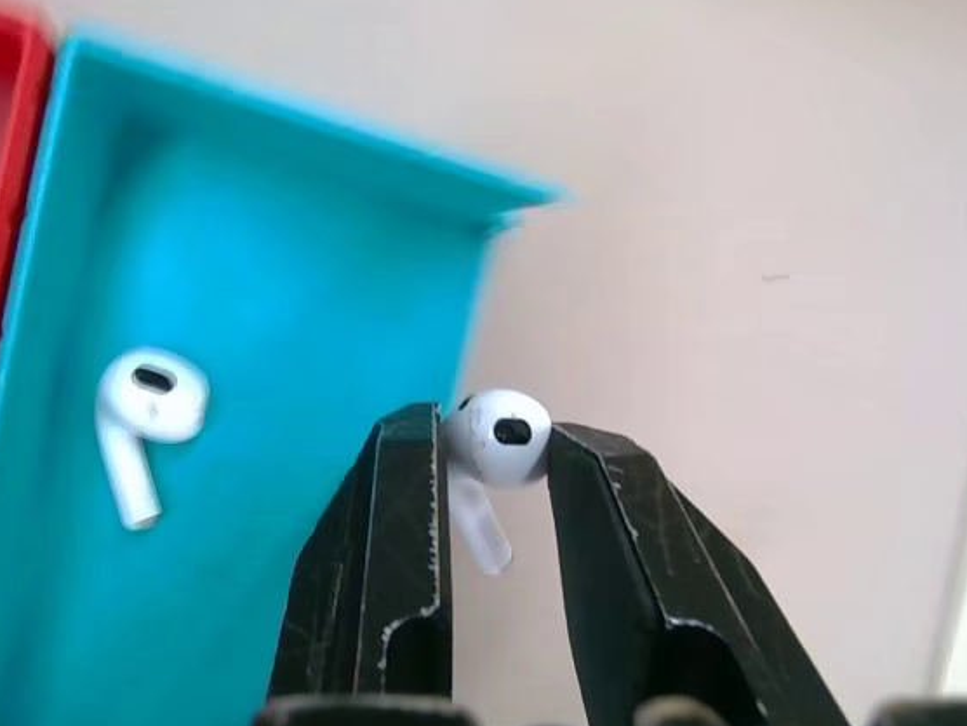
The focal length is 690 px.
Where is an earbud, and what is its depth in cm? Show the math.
Location: (152, 396)
Endpoints: (111, 485), (174, 355)
Size in pixels = sqrt((174 - 111)^2 + (485 - 355)^2) = 144 px
Actual size: about 2.5 cm
Distance = focal length * actual size / size in pixels = 690 * 2.5 / 144 = 12.0 cm
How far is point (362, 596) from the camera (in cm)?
6.1
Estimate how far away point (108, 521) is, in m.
0.122
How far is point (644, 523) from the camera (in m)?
0.071
